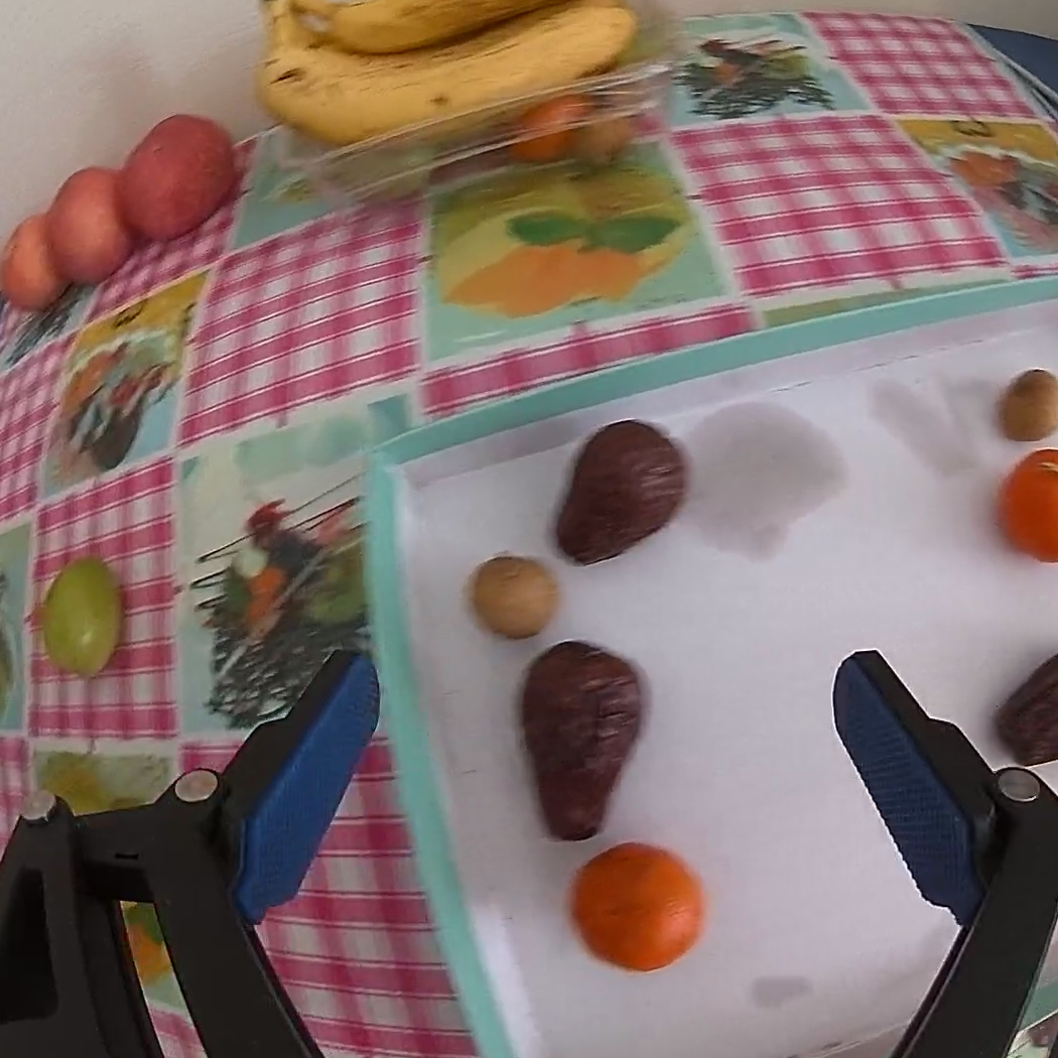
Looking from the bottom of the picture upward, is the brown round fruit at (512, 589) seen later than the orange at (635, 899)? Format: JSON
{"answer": "yes"}

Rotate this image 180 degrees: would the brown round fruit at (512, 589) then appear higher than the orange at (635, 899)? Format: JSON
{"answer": "no"}

